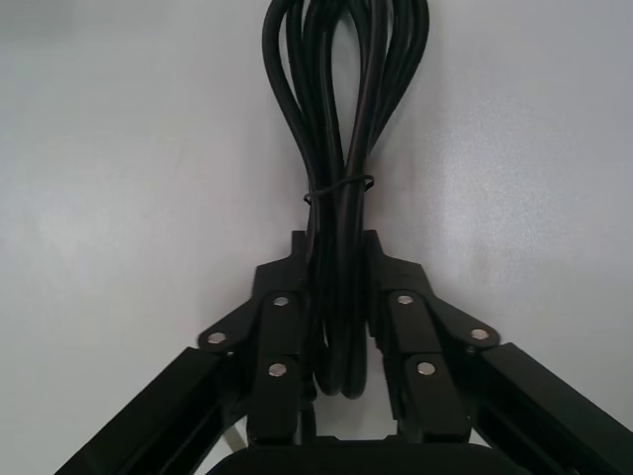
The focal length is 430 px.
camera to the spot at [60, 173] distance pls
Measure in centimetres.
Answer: 17.4 centimetres.
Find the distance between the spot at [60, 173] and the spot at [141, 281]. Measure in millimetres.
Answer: Somewhere around 55 millimetres.
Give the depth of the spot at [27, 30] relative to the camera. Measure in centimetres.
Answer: Maybe 16.7 centimetres.
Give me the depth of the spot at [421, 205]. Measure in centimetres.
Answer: Close to 16.6 centimetres.
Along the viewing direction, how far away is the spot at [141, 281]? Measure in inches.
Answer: 7.0 inches or so.
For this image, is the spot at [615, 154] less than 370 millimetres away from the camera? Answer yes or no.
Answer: yes
